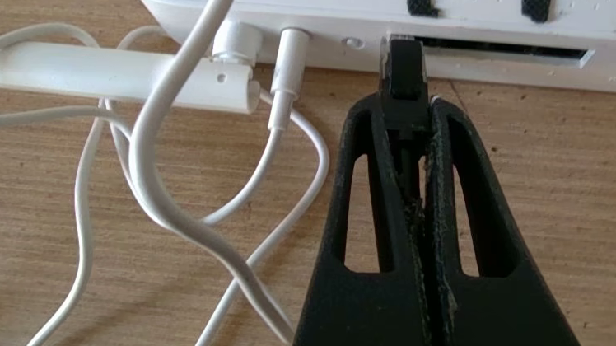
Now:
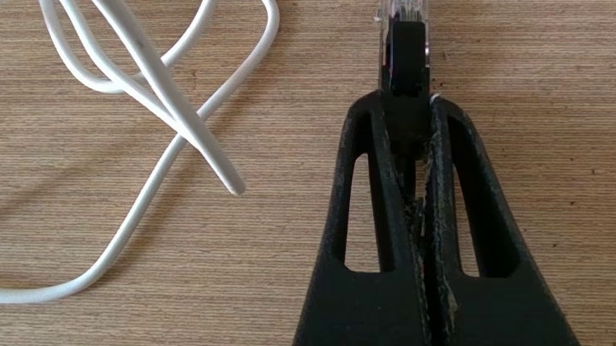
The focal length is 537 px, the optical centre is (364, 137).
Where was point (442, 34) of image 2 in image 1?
hidden
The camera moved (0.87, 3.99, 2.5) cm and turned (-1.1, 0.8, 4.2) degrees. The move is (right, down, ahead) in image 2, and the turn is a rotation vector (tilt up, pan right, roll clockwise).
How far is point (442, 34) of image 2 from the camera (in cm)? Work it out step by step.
In image 1: hidden, so can't triangulate
Depth ≈ 15.1 cm
